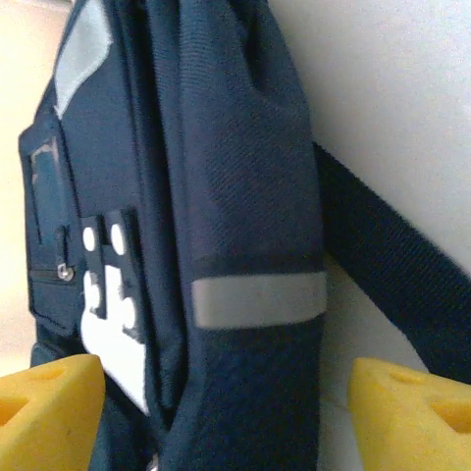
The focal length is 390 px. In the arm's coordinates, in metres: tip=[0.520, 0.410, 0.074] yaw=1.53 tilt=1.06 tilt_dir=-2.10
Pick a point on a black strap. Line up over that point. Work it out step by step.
Black strap: at (409, 285)
Going straight down, the gripper lands at: (226, 373)
Offset right in the picture ≈ 0.017 m
Offset up in the picture ≈ 0.020 m
Picture right, in the arm's axes = (cos(yaw), sin(yaw)) = (cos(1.53), sin(1.53)) = (0.041, 0.999)
Picture up, in the arm's axes = (-sin(yaw), cos(yaw)) = (-0.999, 0.041)
Move = offset right * picture right + offset up * picture up = 0.017 * (0.041, 0.999) + 0.020 * (-0.999, 0.041) = (-0.019, 0.018) m
New position = tip + move = (0.520, 0.410) + (-0.019, 0.018) = (0.501, 0.428) m
Length of the move = sqrt((-0.019)^2 + 0.018^2) = 0.026 m
Already lined up (within 0.02 m)? 0.026 >= 0.02, so no
